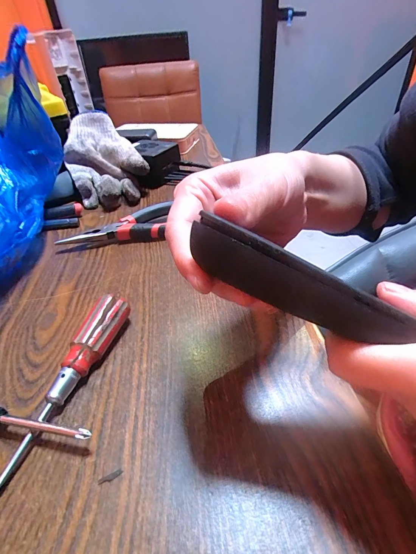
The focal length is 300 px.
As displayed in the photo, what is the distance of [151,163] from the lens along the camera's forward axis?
0.45 metres

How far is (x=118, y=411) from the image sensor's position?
18.5cm

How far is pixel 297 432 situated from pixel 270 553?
5.6 cm

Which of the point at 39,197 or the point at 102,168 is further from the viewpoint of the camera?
the point at 102,168

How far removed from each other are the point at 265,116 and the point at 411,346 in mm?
1880

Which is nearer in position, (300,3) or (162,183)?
(162,183)

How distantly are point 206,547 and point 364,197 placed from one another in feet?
0.87

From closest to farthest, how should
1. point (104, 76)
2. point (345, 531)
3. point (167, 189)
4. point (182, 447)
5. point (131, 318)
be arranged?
1. point (345, 531)
2. point (182, 447)
3. point (131, 318)
4. point (167, 189)
5. point (104, 76)

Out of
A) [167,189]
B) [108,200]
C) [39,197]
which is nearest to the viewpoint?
[39,197]

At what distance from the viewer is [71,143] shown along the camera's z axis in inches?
17.12

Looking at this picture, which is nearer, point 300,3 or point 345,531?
point 345,531

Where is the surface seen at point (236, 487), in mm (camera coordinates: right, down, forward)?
(14, 106, 150)

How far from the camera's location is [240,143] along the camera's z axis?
174.7cm

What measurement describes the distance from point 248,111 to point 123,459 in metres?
1.91

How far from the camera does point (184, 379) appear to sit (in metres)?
0.20

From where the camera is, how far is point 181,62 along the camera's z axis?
1.18m

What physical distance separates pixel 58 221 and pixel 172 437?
1.019ft

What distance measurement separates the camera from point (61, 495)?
0.15m

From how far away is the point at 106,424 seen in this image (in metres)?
0.18

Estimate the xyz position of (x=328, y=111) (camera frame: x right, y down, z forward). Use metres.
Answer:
(0.836, -1.148, 2.055)

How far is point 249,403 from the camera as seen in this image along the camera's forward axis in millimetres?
185

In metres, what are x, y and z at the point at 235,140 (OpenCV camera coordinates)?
(0.155, -0.785, 1.705)

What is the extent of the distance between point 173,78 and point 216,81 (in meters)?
0.42
